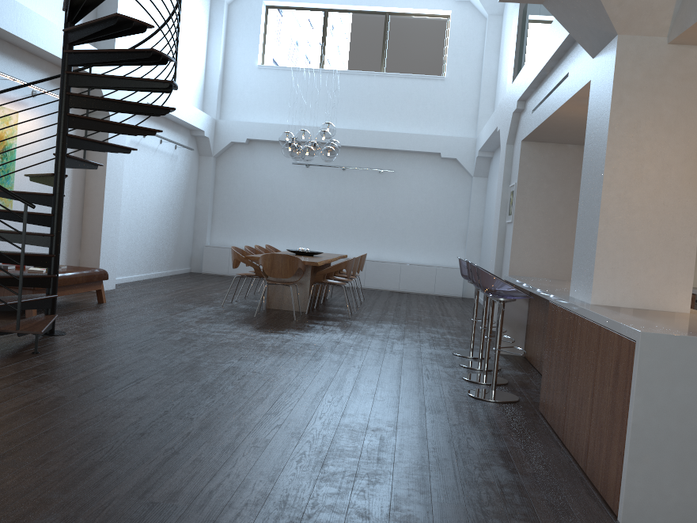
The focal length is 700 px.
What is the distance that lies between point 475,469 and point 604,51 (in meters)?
2.85

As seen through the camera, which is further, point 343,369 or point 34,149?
point 34,149

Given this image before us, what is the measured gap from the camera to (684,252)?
4369mm

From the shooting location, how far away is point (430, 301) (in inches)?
524

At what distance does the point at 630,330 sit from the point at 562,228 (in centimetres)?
583

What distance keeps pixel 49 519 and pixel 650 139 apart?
12.7ft

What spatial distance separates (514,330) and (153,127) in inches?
308

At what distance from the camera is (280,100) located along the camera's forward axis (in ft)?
50.3

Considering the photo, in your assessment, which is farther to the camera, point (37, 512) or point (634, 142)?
point (634, 142)

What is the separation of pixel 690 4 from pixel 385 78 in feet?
37.5

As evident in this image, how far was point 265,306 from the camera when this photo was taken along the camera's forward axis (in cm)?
1012

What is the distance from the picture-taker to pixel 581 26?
4713 mm

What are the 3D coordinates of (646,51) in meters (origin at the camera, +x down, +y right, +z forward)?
(-1.29, 1.84, 4.35)

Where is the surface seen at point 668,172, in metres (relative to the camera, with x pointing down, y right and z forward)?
(-0.55, 1.98, 4.36)

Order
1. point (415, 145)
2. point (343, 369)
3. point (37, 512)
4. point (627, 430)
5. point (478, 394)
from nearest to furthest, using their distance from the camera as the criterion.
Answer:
point (37, 512)
point (627, 430)
point (478, 394)
point (343, 369)
point (415, 145)

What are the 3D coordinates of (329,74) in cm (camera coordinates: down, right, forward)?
(-405, -41, 1521)

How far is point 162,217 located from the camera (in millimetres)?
13332

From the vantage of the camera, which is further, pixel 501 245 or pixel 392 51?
pixel 392 51

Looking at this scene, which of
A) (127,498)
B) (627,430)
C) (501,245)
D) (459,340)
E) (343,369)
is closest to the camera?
(127,498)

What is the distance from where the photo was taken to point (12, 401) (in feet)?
13.7

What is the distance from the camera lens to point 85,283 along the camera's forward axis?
8.49m

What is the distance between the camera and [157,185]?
1289cm

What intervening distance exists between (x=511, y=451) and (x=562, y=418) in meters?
0.51
